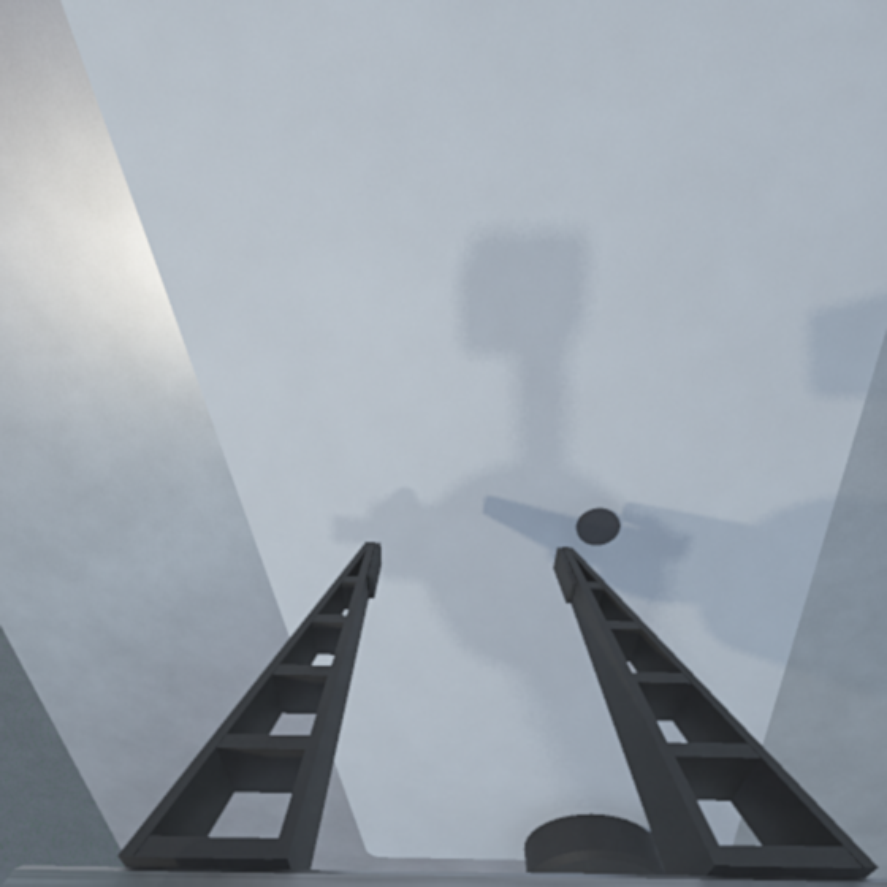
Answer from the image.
For alignment with the coin @ (597, 526), is a left correction of the hand required? No
move needed by the fingertips to reach the surface at (277, 129), gripper frame Left: 60 mm, up: 120 mm and forward: 57 mm
If the hand keeps moving straight where it points, how far until the fingertips are level with the coin @ (597, 526)? Approximately 41 mm
For the next grasp on the surface at (814, 773), shift left or shift right? Right
